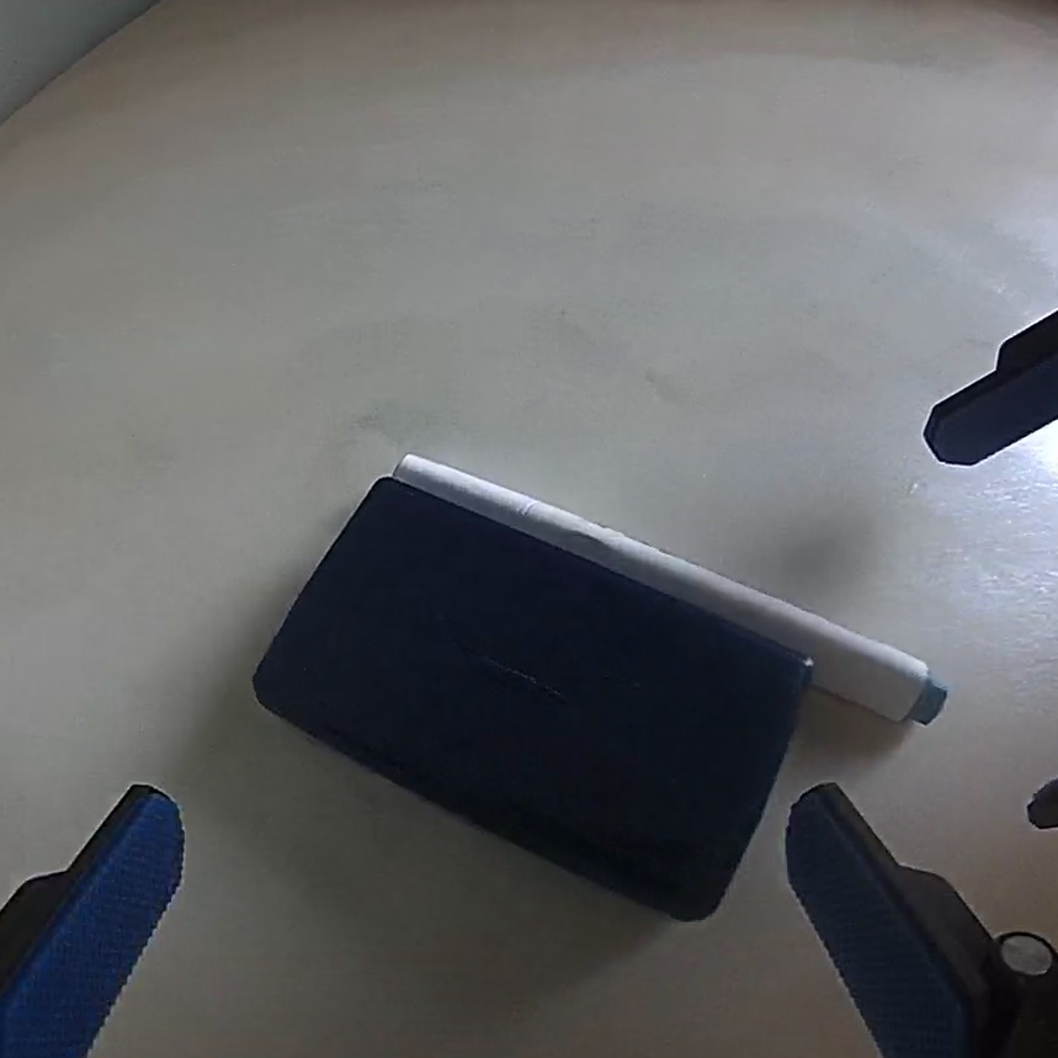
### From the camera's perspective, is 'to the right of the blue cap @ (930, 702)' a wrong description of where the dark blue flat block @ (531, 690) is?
Yes

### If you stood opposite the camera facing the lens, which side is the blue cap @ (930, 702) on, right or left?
Left

